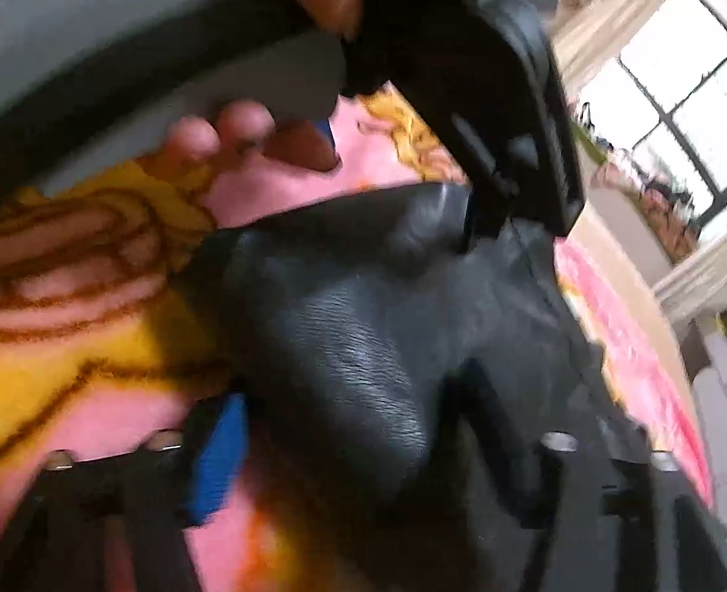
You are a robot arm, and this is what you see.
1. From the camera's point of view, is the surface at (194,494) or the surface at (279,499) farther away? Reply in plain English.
The surface at (279,499) is further.
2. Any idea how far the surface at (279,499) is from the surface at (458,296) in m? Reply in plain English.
0.103 m
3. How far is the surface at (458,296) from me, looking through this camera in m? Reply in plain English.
The depth is 0.155 m.
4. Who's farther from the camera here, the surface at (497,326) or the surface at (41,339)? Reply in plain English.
The farther one is the surface at (497,326).
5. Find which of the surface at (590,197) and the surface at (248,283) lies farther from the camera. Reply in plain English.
I'd go with the surface at (590,197).
